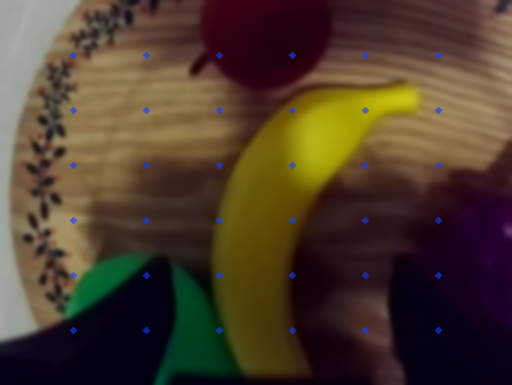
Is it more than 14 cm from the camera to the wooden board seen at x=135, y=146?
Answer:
Yes.
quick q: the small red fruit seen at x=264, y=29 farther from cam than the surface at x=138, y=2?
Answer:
No.
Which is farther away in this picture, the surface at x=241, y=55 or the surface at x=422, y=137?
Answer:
surface at x=422, y=137
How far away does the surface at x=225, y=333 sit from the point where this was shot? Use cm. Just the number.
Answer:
16.5
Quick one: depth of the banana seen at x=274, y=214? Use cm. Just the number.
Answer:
15.3
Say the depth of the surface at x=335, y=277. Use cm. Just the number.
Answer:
18.7
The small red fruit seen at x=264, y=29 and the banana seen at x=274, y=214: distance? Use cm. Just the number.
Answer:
6.5
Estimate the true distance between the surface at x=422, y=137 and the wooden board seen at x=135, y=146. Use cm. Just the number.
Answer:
12.5
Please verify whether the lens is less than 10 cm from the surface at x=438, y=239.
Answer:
No.
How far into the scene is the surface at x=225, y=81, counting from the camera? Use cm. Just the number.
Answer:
18.1
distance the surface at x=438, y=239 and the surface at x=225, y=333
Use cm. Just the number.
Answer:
8.9
